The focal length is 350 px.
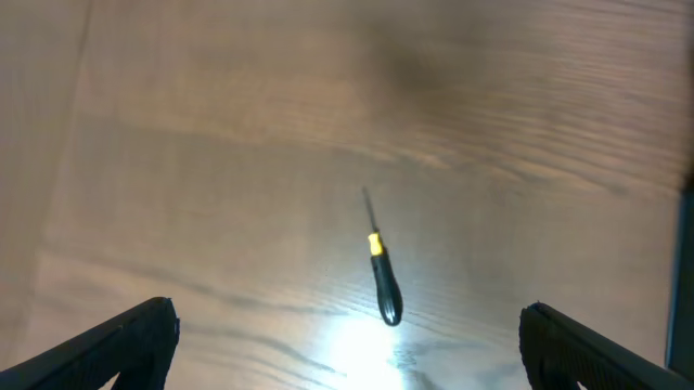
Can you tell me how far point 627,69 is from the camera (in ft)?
1.21

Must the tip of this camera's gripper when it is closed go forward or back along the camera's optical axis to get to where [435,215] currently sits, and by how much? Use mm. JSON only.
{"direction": "forward", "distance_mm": 295}

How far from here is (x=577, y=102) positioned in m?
0.37

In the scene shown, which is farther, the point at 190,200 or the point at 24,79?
the point at 24,79

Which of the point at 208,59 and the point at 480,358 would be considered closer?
the point at 480,358

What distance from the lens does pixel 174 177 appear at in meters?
0.45

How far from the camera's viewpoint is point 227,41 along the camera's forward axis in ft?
1.47

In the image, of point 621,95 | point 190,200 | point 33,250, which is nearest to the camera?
point 621,95

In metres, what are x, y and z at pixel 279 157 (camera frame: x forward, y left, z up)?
(0.425, 0.085, 0.046)

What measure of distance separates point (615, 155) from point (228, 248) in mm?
443

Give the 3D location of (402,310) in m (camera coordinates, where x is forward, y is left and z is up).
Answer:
(0.390, -0.059, -0.127)

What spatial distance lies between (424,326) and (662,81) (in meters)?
0.36

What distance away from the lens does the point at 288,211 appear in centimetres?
41.9

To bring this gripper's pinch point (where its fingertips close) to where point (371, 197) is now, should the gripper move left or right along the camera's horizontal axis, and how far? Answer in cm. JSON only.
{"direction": "right", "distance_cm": 2.6}

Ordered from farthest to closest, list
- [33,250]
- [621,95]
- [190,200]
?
[33,250] > [190,200] > [621,95]

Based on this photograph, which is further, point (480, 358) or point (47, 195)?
point (47, 195)

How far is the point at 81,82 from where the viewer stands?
0.48m

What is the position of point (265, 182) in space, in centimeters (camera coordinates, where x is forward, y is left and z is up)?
(42.6, 10.2, 1.6)

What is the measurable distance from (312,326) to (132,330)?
0.35 meters

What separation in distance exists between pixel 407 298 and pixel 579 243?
18.9 cm

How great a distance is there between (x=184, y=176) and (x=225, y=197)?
2.46 inches

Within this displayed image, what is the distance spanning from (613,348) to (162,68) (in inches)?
20.89

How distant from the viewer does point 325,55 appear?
42.4 centimetres

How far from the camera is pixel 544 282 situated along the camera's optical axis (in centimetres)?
36.8

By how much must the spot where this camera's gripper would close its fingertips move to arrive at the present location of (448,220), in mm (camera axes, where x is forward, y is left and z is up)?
(293, -109, 7)

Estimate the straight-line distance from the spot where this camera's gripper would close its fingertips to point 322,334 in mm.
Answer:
333

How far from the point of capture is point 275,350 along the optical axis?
1.349ft
